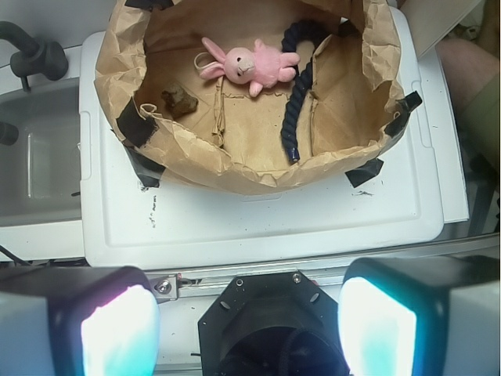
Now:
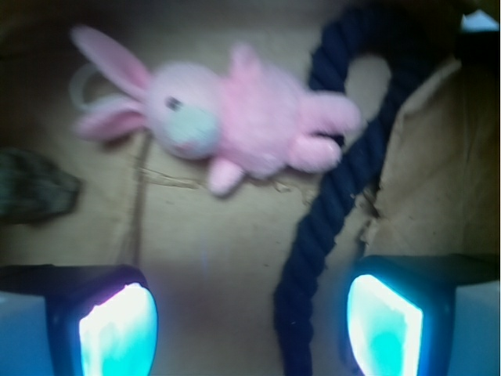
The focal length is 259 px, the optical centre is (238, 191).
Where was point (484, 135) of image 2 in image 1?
[355, 63]
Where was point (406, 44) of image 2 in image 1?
[318, 34]
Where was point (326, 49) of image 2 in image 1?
[287, 39]
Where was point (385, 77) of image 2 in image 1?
[312, 48]
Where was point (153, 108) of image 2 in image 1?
[231, 62]
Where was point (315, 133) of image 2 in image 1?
[286, 66]
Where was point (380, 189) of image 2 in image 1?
[312, 84]
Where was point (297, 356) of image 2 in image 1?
[292, 150]
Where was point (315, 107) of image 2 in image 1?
[284, 57]
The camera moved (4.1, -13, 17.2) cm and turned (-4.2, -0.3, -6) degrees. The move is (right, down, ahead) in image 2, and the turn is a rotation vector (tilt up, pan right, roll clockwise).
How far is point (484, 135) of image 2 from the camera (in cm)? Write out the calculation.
In image 1: (355, 63)
Lens distortion: too large to triangulate
Depth by eye ≈ 10.7 cm
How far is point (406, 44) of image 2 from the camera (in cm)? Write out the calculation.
In image 1: (318, 34)
Lens distortion: too large to triangulate
Depth by eye ≈ 10.7 cm
